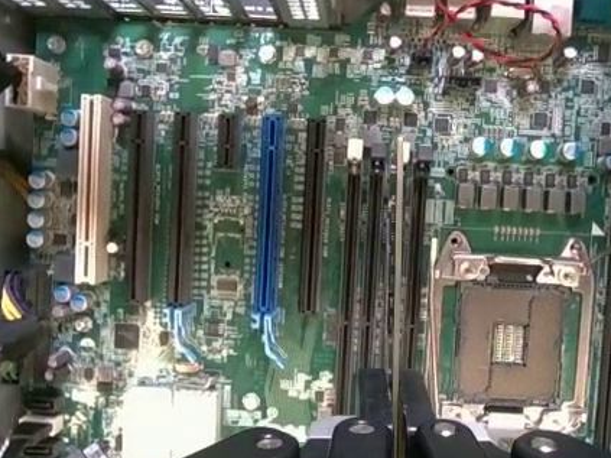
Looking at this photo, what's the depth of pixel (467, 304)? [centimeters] 26.0 cm
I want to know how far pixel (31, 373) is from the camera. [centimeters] 26.3 cm
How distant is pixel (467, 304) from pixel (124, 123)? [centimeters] 17.7 cm
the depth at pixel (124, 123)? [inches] 10.3 in
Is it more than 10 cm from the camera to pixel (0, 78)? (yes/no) yes
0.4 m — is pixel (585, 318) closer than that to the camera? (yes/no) yes
